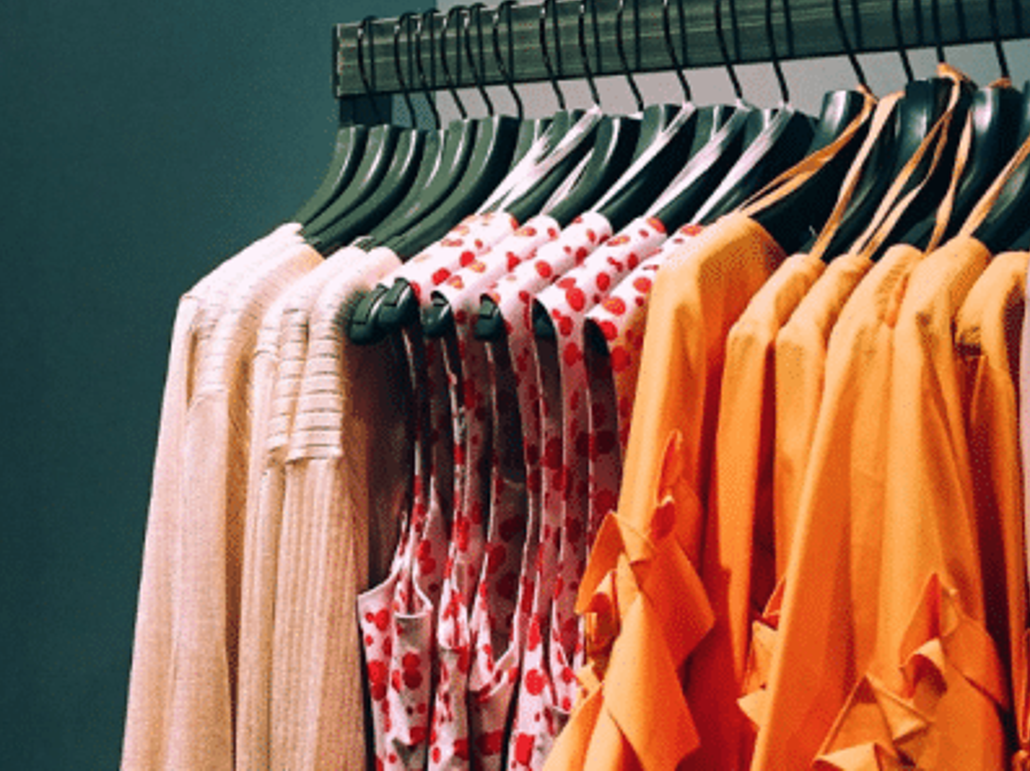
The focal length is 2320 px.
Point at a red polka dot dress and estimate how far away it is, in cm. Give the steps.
Location: (585, 440)
Edges: (559, 709), (610, 237)
Span in the image = √((610 − 559)² + (709 − 237)²) = 475 px
Physical span ≈ 34.9 cm
Distance from the camera = focal length × physical span / span in the image = 2320 × 34.9 / 475 = 170.5 cm
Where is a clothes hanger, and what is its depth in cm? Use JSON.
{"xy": [642, 159], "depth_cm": 182.2}
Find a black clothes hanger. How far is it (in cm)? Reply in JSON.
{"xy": [585, 162], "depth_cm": 187.4}
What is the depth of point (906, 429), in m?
1.484
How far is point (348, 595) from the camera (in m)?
1.750
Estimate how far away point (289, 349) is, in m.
1.792
